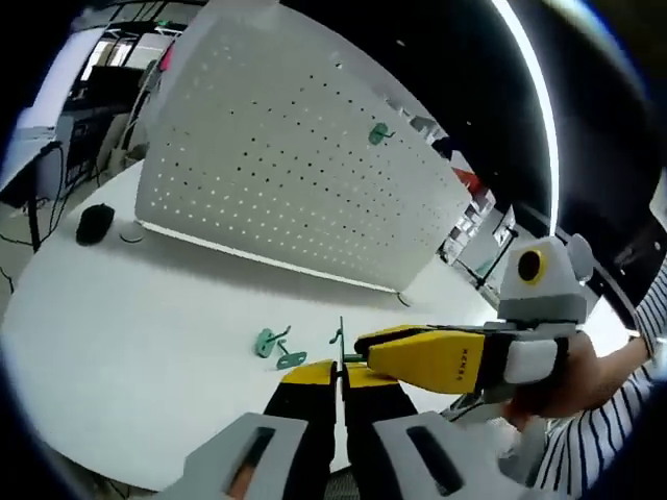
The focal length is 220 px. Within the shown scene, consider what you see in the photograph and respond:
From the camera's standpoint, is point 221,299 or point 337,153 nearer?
point 221,299

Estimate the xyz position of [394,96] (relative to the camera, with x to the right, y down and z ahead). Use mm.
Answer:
(835, -2290, 2452)

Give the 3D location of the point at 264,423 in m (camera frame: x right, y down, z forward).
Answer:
(-0.022, 0.051, 0.051)

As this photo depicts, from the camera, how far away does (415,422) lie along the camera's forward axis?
0.05 m

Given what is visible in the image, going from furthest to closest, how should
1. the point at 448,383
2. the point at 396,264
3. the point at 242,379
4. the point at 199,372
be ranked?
the point at 396,264 → the point at 242,379 → the point at 199,372 → the point at 448,383

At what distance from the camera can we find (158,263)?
0.840 feet

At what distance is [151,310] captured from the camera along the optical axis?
195mm

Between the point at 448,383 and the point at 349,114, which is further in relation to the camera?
the point at 349,114

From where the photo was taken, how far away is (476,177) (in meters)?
3.38

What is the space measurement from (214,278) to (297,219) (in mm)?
180

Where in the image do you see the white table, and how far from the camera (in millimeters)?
(156, 344), 170 millimeters

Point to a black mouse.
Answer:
[94, 222]

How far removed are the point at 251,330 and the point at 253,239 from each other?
17.8cm

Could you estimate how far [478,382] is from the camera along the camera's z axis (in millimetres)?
72

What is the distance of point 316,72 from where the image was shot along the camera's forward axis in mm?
247

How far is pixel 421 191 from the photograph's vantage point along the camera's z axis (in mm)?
453

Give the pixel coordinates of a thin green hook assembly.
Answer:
(339,335)

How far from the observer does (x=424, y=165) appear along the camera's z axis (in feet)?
1.36

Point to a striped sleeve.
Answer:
(604,438)

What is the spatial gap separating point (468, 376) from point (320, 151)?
0.35 m

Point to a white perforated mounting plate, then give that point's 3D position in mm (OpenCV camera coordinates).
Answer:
[281,156], at (-85, -159, 318)

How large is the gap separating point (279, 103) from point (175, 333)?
34.3 cm
